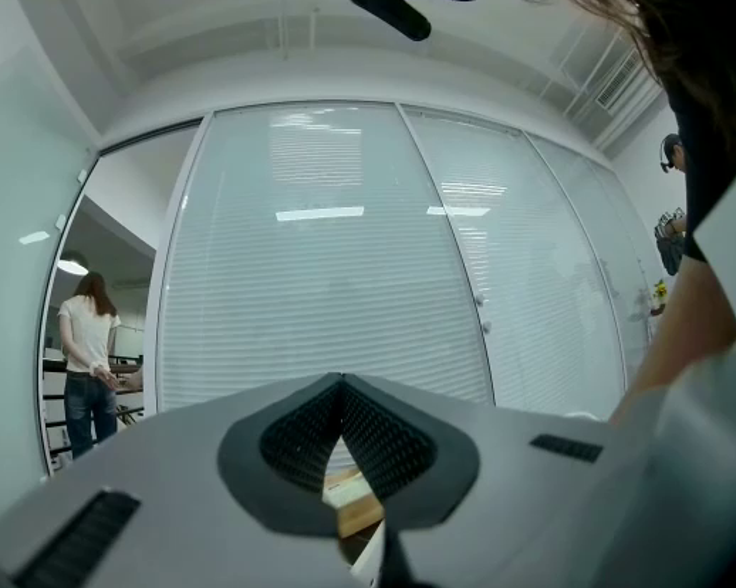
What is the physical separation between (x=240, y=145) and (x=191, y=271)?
63.9cm

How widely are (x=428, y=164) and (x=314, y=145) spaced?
53.3 centimetres

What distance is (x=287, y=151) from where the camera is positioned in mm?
776

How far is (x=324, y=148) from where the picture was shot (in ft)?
2.673

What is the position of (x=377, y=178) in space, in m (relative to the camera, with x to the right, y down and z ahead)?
(0.046, -0.478, 0.814)

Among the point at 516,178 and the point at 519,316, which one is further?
the point at 516,178

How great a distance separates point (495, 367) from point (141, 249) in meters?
1.944

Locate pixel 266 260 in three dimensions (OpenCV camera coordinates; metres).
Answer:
(-0.330, -0.107, 0.643)

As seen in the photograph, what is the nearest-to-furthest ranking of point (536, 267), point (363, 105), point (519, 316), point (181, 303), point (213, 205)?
point (181, 303) < point (213, 205) < point (519, 316) < point (536, 267) < point (363, 105)

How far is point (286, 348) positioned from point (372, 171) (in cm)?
76.6

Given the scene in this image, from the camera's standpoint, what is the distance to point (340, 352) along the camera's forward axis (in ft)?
2.028

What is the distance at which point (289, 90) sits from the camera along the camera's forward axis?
0.915 metres

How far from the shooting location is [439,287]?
0.732 meters

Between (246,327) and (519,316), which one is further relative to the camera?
(519,316)

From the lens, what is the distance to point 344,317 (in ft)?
2.122

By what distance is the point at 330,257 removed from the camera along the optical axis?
68.8 centimetres

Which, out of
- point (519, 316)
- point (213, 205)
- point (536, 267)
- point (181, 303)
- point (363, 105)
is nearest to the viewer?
point (181, 303)

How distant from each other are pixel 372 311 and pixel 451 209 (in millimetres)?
552

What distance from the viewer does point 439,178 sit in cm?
88.2

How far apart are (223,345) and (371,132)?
111.7cm

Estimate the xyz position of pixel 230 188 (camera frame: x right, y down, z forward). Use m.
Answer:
(-0.537, -0.417, 0.682)

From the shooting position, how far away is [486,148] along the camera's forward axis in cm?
105.9

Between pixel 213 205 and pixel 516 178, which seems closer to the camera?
pixel 213 205
